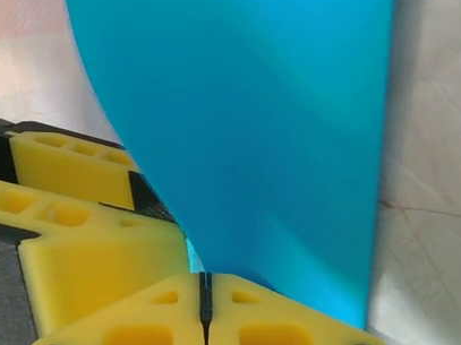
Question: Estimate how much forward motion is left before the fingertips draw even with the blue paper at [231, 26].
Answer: 2.7 cm ahead.

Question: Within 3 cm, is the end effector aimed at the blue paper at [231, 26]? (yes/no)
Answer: No.

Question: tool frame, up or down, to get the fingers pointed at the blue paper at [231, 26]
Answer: Go up.

